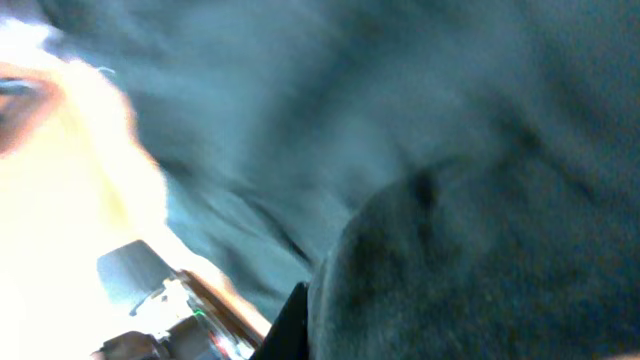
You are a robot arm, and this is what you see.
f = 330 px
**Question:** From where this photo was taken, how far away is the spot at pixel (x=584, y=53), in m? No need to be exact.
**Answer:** 0.07

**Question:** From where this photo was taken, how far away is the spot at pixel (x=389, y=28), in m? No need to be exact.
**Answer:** 0.11

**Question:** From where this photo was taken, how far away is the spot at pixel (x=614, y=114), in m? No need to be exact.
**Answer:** 0.07

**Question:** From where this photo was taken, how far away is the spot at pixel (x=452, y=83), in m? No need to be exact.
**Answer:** 0.10

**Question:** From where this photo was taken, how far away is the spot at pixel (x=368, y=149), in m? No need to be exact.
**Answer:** 0.14

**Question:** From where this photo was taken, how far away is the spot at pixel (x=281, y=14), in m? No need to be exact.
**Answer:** 0.14

